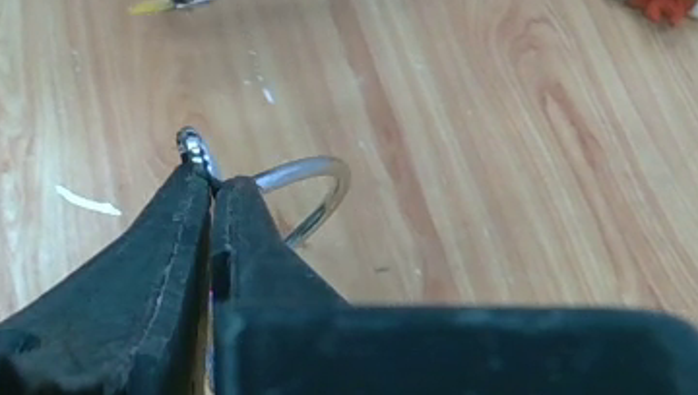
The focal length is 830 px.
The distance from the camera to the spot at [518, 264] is 16.7 in.
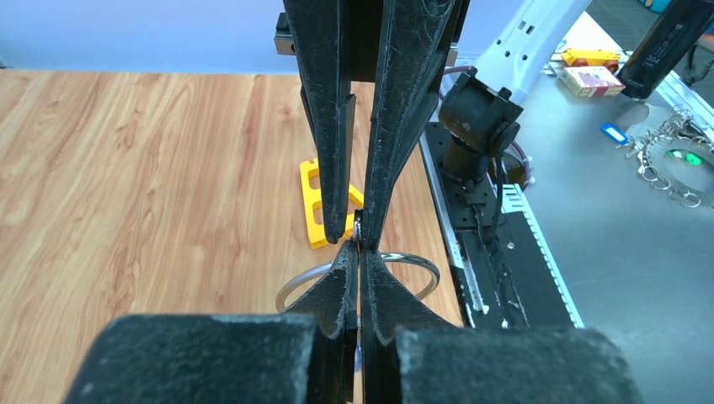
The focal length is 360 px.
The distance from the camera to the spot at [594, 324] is 16.0 in.
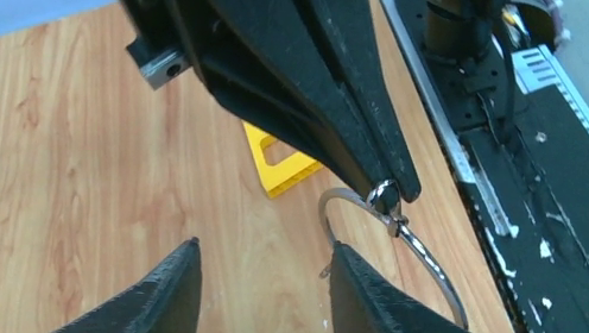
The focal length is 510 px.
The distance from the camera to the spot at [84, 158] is 21.4 in.
